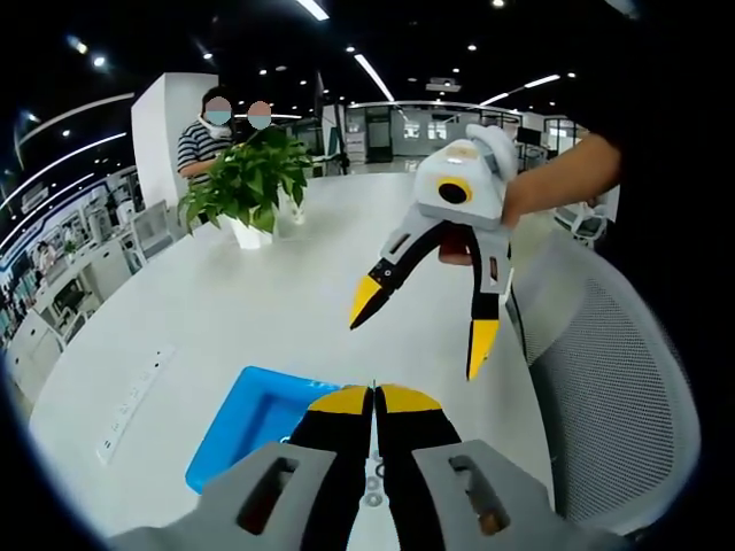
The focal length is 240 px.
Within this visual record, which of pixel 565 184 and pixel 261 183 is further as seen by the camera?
pixel 261 183

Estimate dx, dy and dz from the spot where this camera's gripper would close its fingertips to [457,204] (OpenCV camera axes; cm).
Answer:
(6.4, -11.5, 6.3)

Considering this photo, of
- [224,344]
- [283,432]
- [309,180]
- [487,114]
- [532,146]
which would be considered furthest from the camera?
[487,114]

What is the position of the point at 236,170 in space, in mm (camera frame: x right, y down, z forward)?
(-339, -263, 494)

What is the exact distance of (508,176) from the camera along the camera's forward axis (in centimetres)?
15.9

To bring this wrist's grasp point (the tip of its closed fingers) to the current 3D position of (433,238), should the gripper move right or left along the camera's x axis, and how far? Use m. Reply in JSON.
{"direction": "right", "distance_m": 0.052}

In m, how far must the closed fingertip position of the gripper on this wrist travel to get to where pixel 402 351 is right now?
0.212

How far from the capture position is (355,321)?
21.4 centimetres

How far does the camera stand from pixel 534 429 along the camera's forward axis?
0.617 feet

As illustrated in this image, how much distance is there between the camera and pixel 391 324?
0.367m

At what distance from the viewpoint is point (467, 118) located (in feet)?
15.585

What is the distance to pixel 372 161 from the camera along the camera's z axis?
577.5 cm

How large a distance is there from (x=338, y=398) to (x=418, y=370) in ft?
0.725

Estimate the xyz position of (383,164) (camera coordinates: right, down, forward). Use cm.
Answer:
(26.5, -278.8, 563.3)

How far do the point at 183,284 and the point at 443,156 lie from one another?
26.43 inches

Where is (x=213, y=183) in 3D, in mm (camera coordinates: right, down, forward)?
(-403, -235, 485)

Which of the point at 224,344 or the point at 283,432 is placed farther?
the point at 224,344

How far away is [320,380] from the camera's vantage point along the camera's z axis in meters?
0.286

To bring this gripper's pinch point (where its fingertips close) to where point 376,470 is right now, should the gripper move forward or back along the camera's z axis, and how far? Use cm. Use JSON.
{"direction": "forward", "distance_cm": 6.8}

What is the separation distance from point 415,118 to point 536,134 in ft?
9.777

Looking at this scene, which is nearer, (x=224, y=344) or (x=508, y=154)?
(x=508, y=154)

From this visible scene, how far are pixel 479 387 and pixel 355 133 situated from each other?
6.540 m

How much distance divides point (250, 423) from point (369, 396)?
218mm

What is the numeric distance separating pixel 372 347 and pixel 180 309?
0.439m

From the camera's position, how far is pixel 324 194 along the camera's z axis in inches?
46.03

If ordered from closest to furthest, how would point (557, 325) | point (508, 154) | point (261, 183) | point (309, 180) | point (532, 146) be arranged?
point (508, 154), point (557, 325), point (261, 183), point (309, 180), point (532, 146)

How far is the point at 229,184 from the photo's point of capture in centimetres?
48.6
